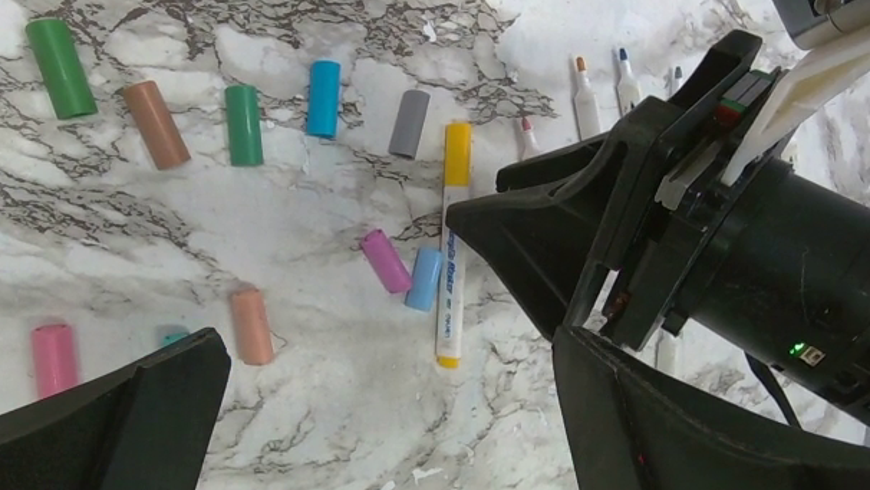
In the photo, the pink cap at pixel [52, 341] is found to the left of the gripper.
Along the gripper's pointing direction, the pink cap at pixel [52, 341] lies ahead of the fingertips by 0.025 metres.
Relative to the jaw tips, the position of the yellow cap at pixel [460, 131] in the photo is higher.
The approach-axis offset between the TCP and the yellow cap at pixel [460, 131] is 0.145 metres.
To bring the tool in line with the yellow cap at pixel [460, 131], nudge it right.
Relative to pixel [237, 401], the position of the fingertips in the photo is higher.
